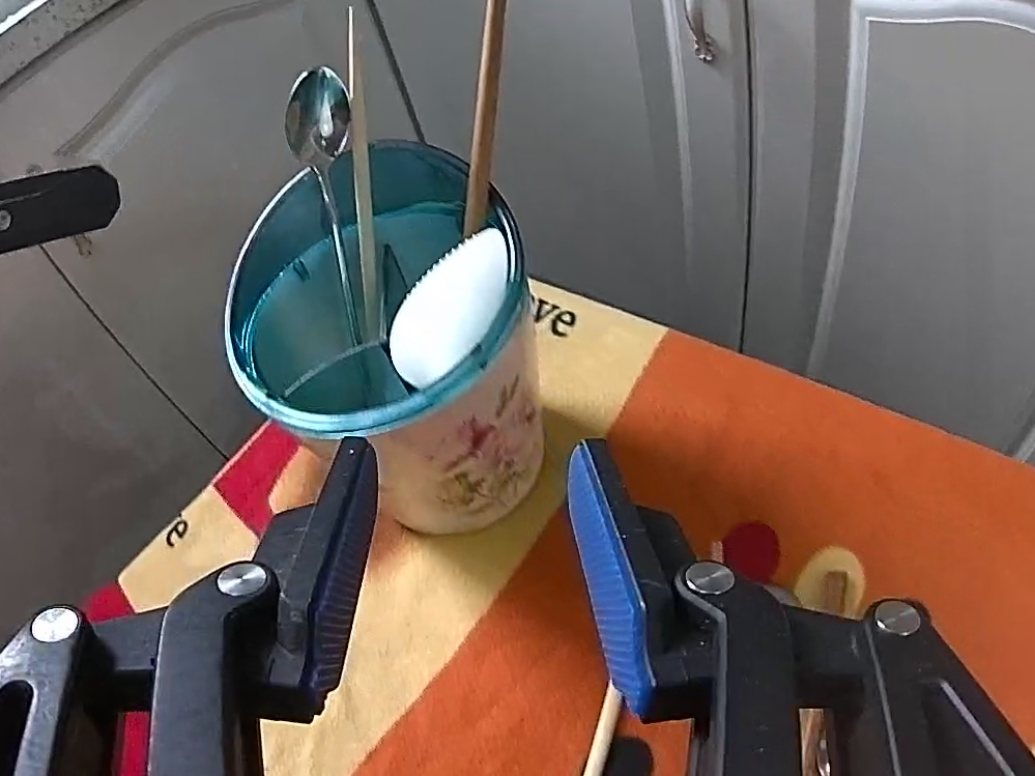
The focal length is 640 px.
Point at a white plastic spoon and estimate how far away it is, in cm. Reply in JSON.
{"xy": [453, 318], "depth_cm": 19.5}
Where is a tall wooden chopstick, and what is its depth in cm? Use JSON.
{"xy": [494, 28], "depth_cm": 21.1}
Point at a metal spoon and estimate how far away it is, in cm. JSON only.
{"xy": [318, 121], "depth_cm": 24.8}
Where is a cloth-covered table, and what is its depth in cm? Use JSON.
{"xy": [924, 546], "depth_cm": 20.8}
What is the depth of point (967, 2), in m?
0.296
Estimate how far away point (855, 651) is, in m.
0.063
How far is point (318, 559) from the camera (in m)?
0.085
